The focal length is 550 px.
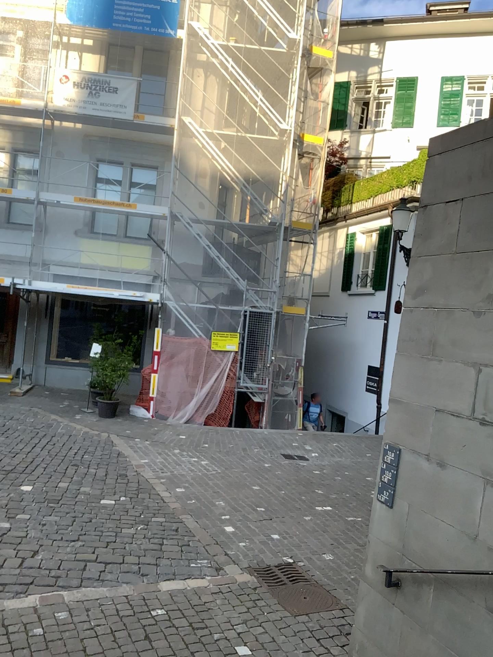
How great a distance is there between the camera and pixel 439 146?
10.4 ft

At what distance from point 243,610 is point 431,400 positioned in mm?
2456

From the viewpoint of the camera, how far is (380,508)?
11.1 ft

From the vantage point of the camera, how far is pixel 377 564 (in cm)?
332

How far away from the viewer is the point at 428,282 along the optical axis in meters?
3.19

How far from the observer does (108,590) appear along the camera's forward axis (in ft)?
14.5

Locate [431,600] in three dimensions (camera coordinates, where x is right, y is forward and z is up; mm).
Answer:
(971, 2869, -1459)

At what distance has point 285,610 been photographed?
4.36 metres

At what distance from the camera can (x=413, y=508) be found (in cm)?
308

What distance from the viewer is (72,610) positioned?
4090 millimetres

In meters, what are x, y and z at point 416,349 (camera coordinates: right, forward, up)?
(1.00, 3.21, -0.16)

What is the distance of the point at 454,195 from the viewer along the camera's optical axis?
3064 millimetres

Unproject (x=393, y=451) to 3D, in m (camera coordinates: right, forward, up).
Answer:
(0.89, 3.31, -0.79)

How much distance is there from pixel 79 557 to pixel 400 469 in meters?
3.17
